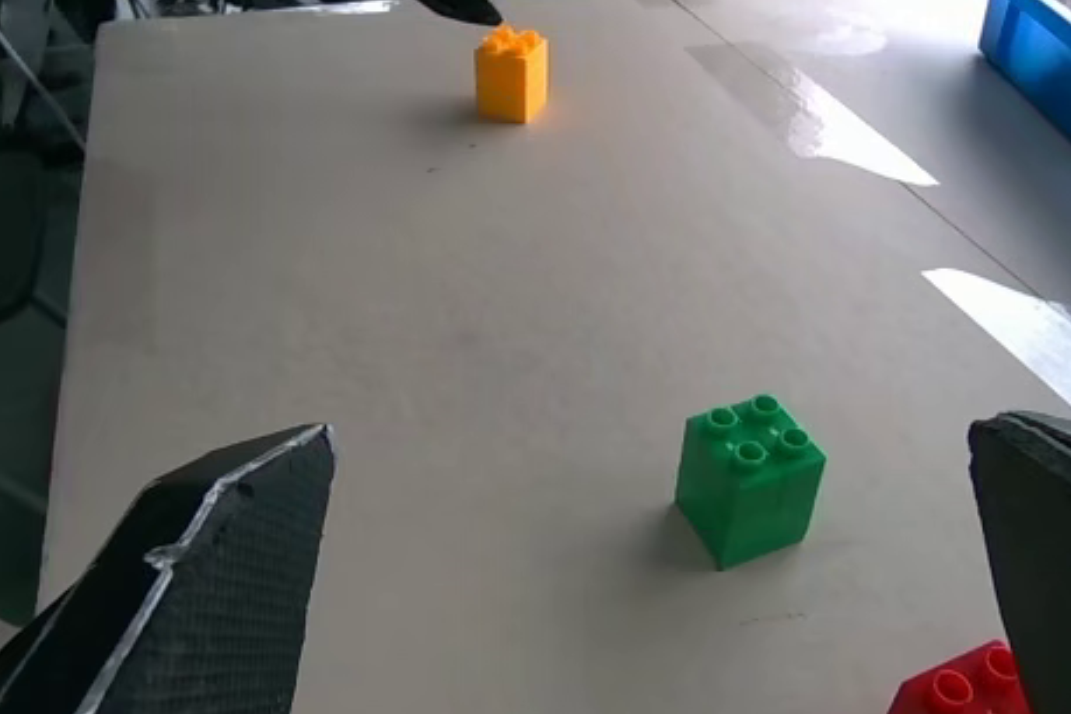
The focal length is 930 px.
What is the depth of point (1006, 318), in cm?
36.7
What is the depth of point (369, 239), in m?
0.40
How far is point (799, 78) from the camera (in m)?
0.54
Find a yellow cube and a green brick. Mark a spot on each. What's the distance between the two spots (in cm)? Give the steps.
Yellow cube: pixel (509, 57), depth: about 46.3 cm
Green brick: pixel (754, 465), depth: about 25.0 cm
Gap across the image: about 19.6 cm
Depth gap = 46.3 - 25.0 = 21.3 cm
Straight-line distance = sqrt(gap across the image^2 + depth gap^2) = sqrt(19.6^2 + 21.3^2) = 28.9 cm
